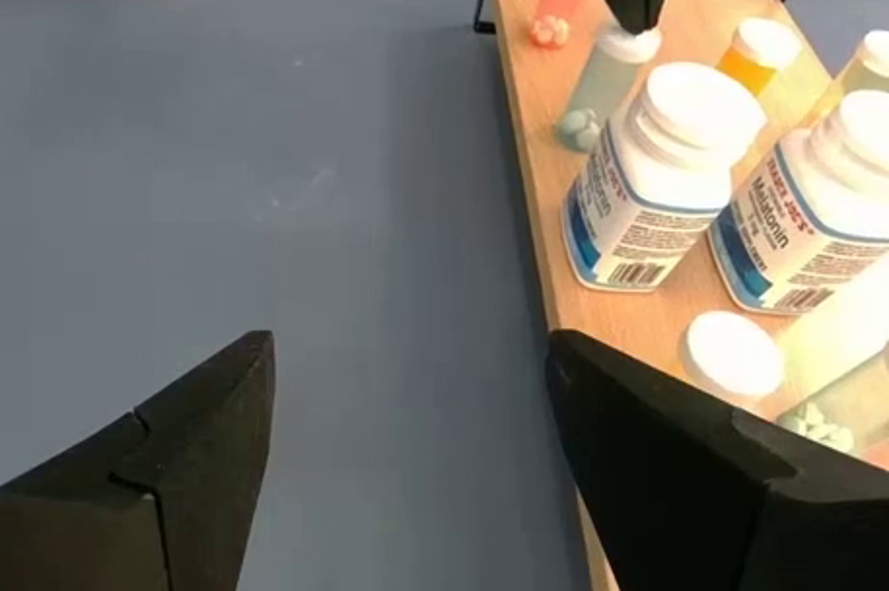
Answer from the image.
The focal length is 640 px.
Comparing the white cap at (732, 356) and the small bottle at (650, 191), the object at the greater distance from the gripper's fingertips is the small bottle.
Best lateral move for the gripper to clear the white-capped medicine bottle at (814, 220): left.
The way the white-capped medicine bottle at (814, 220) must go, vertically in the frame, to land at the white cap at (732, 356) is down.
